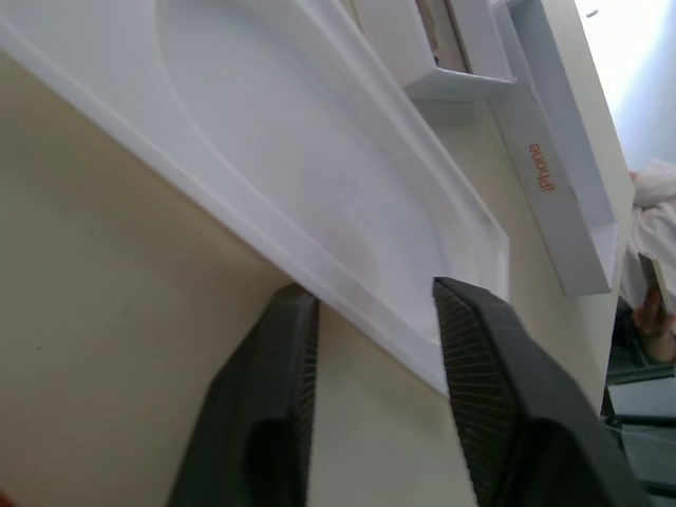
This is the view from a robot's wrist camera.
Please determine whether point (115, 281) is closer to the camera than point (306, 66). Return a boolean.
true
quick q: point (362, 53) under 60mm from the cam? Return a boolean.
false
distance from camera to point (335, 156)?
From where the picture was taken, point (335, 156) is about 128mm away.
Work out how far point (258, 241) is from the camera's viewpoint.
The camera sees point (258, 241) at a depth of 93mm.
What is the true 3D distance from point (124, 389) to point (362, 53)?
Point (362, 53) lies at a distance from point (124, 389) of about 120mm.
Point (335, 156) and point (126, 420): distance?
The Euclidean distance from point (335, 156) to point (126, 420) measures 89mm.
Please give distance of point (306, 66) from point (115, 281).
The estimated distance from point (115, 281) to point (306, 66) is 84mm.
